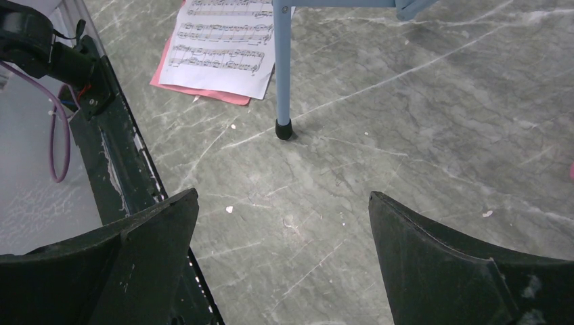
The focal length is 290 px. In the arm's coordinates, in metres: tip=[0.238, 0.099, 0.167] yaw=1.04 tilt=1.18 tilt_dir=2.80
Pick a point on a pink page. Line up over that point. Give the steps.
Pink page: at (233, 98)
Where the gripper would land: (354, 220)
Offset right in the image ≈ -0.153 m
Offset up in the image ≈ 0.164 m
Image right, in the arm's axes = (cos(yaw), sin(yaw)) = (cos(1.04), sin(1.04)) = (0.506, 0.862)
Image up, in the arm's axes = (-sin(yaw), cos(yaw)) = (-0.862, 0.506)
Move = offset right · image right + offset up · image up = -0.153 · (0.506, 0.862) + 0.164 · (-0.862, 0.506) = (-0.219, -0.049) m
New position = tip + move = (0.238, 0.099) + (-0.219, -0.049) = (0.019, 0.050) m
Distance to move = √((-0.219)² + (-0.049)²) = 0.224 m
Lined up to begin with (within 0.02 m)? 0.224 ≥ 0.02, so no
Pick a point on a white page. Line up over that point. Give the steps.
White page: at (220, 57)
Where the gripper would land: (354, 220)
Offset right in the image ≈ -0.176 m
Offset up in the image ≈ 0.229 m
Image right, in the arm's axes = (cos(yaw), sin(yaw)) = (cos(1.04), sin(1.04)) = (0.506, 0.862)
Image up, in the arm's axes = (-sin(yaw), cos(yaw)) = (-0.862, 0.506)
Move = offset right · image right + offset up · image up = -0.176 · (0.506, 0.862) + 0.229 · (-0.862, 0.506) = (-0.286, -0.036) m
New position = tip + move = (0.238, 0.099) + (-0.286, -0.036) = (-0.048, 0.063) m
Distance to move = √((-0.286)² + (-0.036)²) = 0.288 m
Lined up to begin with (within 0.02 m)? 0.288 ≥ 0.02, so no
